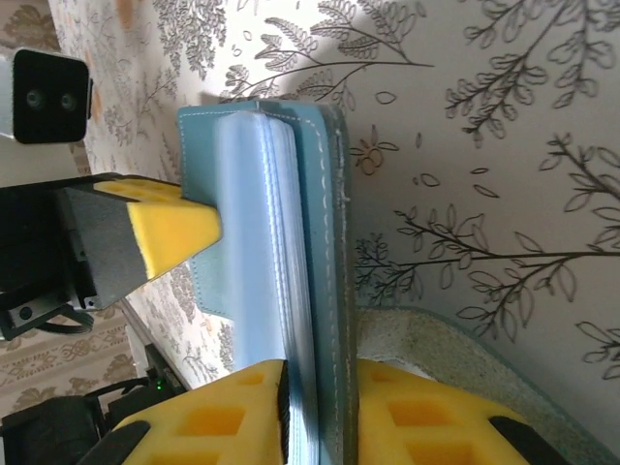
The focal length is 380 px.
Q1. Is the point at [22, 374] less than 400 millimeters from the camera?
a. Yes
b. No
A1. b

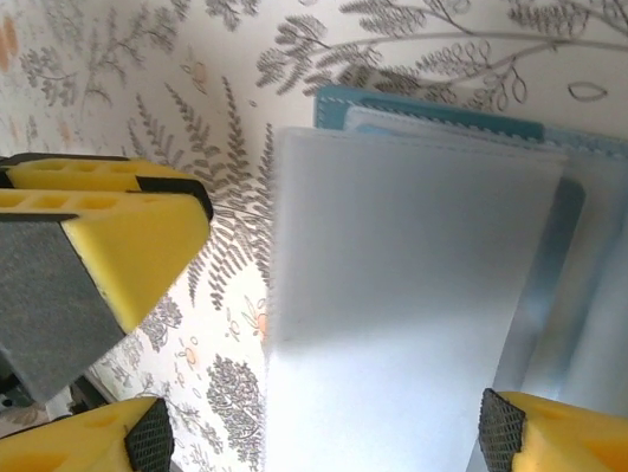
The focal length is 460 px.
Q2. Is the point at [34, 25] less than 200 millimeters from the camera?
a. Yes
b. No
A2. b

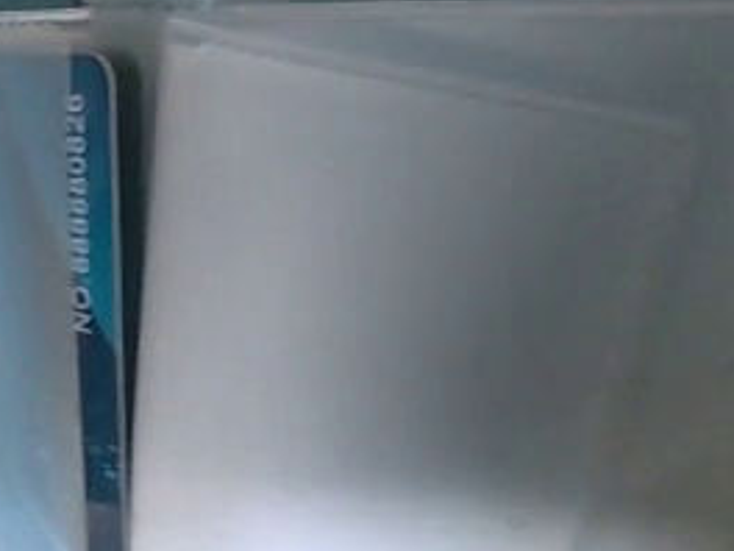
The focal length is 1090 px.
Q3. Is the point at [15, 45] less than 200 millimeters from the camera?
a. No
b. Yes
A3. b

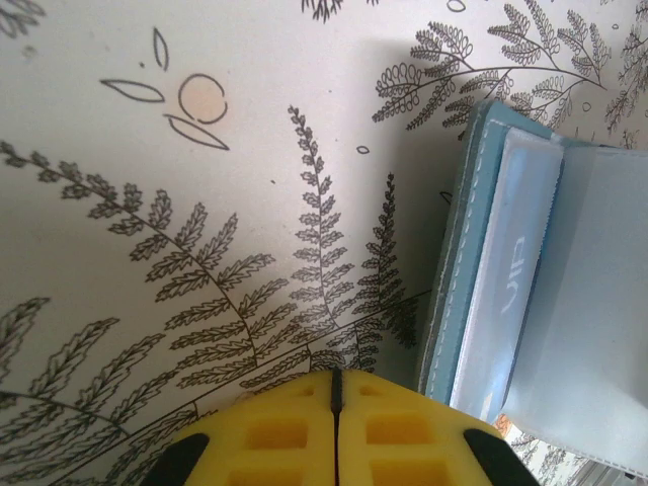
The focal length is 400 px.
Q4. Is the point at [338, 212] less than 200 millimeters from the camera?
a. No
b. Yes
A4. b

